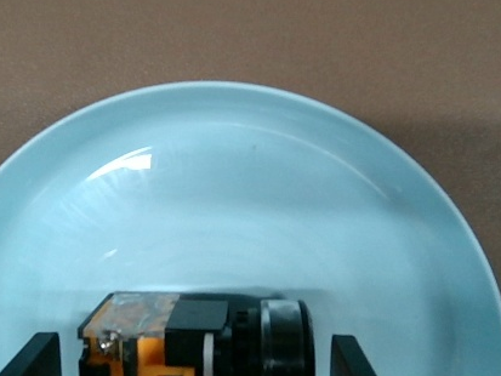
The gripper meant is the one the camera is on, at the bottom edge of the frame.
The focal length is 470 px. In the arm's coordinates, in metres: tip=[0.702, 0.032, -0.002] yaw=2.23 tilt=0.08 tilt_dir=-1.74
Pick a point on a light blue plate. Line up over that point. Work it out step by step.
Light blue plate: at (240, 187)
Going straight down, the gripper lands at: (195, 361)
Offset right in the image ≈ 0.017 m
Offset up in the image ≈ 0.061 m
Image right, in the arm's axes = (cos(yaw), sin(yaw)) = (cos(2.23), sin(2.23)) = (-0.612, 0.790)
Image up, in the arm's axes = (-sin(yaw), cos(yaw)) = (-0.790, -0.612)
Move = offset right × image right + offset up × image up = 0.017 × (-0.612, 0.790) + 0.061 × (-0.790, -0.612) = (-0.059, -0.024) m
Target = tip + move = (0.702, 0.032) + (-0.059, -0.024) = (0.643, 0.008) m
Length of the move = √((-0.059)² + (-0.024)²) = 0.064 m
Lined up before the move (within 0.02 m)? 0.064 ≥ 0.02, so no
